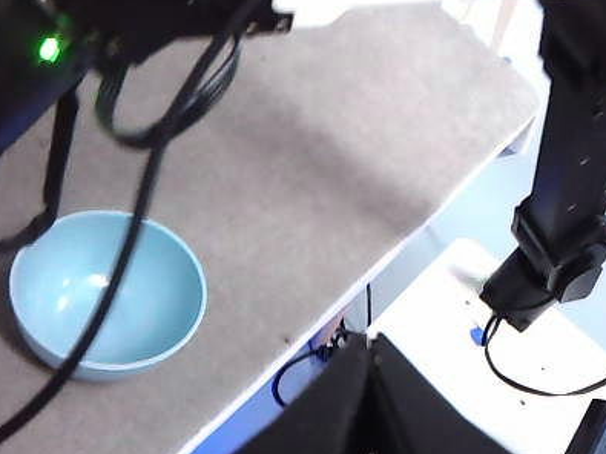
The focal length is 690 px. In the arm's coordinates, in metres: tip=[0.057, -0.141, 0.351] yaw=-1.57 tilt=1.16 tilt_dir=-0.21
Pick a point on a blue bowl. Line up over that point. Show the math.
Blue bowl: at (59, 275)
Going straight down, the gripper lands: below the image
Gap right in the image: about -0.083 m
Gap up in the image: about 0.235 m
Image right, in the arm's axes = (cos(yaw), sin(yaw)) = (cos(-1.57), sin(-1.57)) = (0.001, -1.000)
Image up, in the arm's axes = (-sin(yaw), cos(yaw)) = (1.000, 0.001)
Move = gap right * image right + gap up * image up = -0.083 * (0.001, -1.000) + 0.235 * (1.000, 0.001) = (0.235, 0.083) m
New position = tip + move = (0.057, -0.141) + (0.235, 0.083) = (0.292, -0.058) m
Length of the move = sqrt(0.235^2 + 0.083^2) = 0.249 m
Lined up before the move (within 0.02 m)? 0.249 >= 0.02, so no
